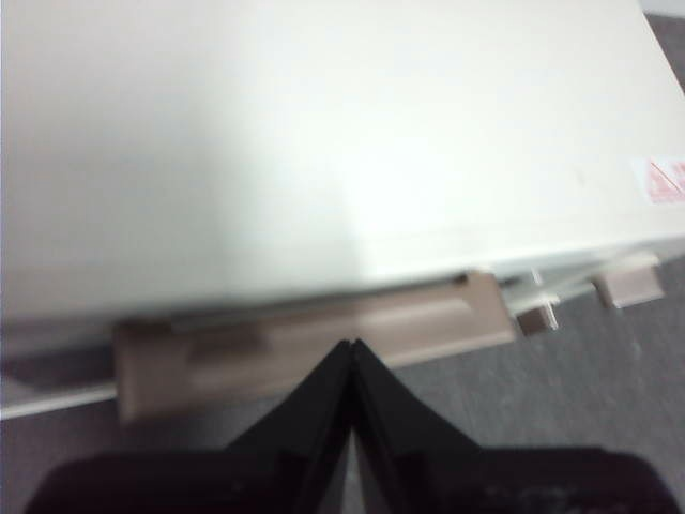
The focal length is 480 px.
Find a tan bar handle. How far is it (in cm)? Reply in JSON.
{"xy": [311, 347], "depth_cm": 15.8}
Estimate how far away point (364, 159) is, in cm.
17.8
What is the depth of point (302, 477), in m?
0.070
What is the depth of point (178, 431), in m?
0.307
